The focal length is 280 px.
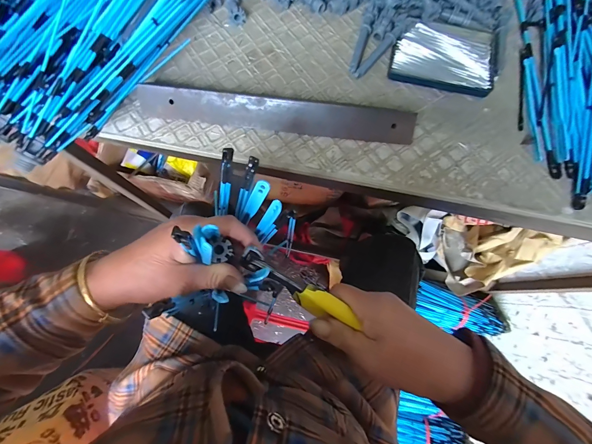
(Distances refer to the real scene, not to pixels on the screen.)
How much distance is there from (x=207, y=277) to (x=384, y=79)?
0.320 metres

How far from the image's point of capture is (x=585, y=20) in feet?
1.112

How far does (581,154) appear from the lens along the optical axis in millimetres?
318

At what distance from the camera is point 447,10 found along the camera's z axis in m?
0.362

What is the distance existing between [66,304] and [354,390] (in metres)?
0.340

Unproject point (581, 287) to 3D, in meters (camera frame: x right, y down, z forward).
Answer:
(0.671, 0.154, 0.660)

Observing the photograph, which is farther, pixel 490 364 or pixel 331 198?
pixel 331 198

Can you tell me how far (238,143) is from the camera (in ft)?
1.085

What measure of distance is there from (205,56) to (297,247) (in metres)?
0.738

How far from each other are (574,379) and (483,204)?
25.53 inches

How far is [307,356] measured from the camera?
1.247ft

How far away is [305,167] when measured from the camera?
32.4cm

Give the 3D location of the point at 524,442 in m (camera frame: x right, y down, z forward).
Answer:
(0.146, 0.141, 0.179)

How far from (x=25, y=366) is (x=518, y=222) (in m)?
0.515

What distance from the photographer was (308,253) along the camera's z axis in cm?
100.9

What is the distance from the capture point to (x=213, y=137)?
12.97 inches

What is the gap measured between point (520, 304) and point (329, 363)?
0.742m

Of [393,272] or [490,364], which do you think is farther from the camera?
[393,272]

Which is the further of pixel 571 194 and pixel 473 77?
pixel 473 77

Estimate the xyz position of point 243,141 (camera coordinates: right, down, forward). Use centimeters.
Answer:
(-6.2, -9.5, 33.2)

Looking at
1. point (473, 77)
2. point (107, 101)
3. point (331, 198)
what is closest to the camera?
point (107, 101)

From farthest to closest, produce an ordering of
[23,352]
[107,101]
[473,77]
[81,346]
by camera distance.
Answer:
[473,77], [107,101], [81,346], [23,352]

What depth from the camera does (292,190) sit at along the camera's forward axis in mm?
987
